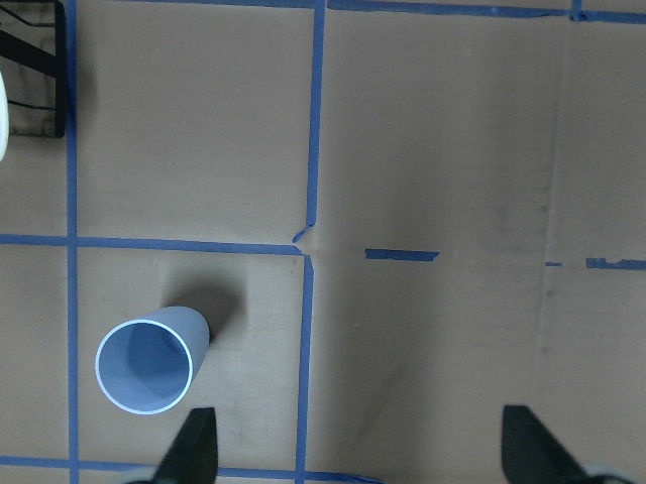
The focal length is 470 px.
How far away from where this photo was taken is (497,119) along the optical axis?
0.46 m

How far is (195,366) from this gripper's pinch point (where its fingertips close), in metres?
0.27

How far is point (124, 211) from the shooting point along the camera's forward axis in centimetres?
47.0

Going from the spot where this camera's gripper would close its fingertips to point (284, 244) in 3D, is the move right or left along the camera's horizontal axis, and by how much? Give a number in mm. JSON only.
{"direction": "left", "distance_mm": 55}

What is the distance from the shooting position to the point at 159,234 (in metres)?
0.47

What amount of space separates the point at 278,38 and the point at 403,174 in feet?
0.59

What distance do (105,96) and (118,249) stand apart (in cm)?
15.2

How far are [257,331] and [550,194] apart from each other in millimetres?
325

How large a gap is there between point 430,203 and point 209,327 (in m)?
0.26

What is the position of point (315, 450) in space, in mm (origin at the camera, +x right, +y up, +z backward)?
(-13, -220, -492)

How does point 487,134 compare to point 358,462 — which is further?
point 358,462

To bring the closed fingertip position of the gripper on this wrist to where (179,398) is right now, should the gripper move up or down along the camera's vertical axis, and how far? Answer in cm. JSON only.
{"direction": "down", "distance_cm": 7.0}

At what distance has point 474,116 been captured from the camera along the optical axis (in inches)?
18.00

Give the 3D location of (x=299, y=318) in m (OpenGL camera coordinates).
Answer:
(-0.029, -0.079, -0.479)

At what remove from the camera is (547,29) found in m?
0.45

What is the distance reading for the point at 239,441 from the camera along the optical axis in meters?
0.49

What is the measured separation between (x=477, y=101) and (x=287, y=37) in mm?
195

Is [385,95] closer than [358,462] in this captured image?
Yes

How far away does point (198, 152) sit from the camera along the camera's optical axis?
46.3cm

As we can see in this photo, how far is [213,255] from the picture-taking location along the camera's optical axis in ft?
1.55

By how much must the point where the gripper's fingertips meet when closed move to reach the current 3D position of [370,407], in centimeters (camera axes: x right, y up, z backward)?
(3.4, -11.5, -32.6)

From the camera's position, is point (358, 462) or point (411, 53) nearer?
point (411, 53)

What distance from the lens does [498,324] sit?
0.48 m

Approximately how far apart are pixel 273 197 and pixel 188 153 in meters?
0.09

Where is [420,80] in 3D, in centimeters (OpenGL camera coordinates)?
(9.0, 15.7, -45.4)
